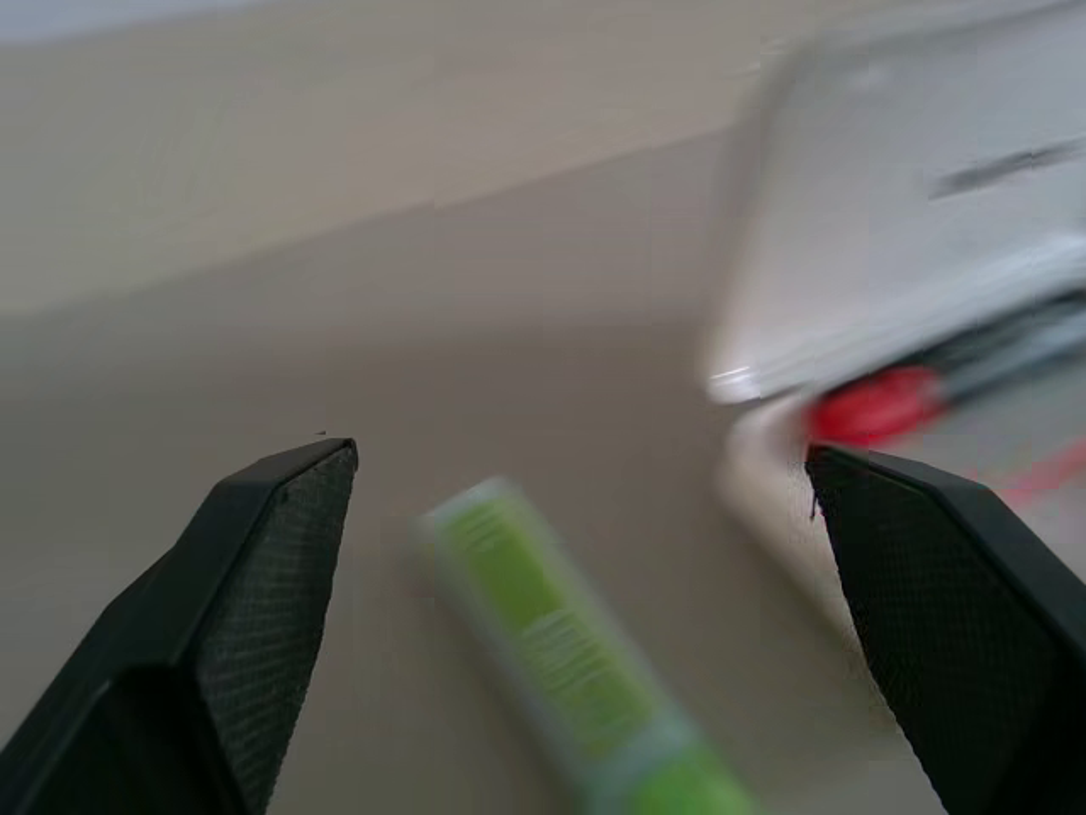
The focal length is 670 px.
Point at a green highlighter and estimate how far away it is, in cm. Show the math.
Position in the image: (589, 725)
Edges: (526, 711), (624, 639)
Apparent span = sqrt((624 - 526)**2 + (711 - 639)**2) = 122 px
Actual span ~ 2.4 cm
Distance from the camera = focal length * actual span / apparent span = 670 * 2.4 / 122 = 13.2 cm
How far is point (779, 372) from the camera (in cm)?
17.2
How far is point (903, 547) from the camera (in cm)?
7.8
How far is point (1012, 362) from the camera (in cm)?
18.6
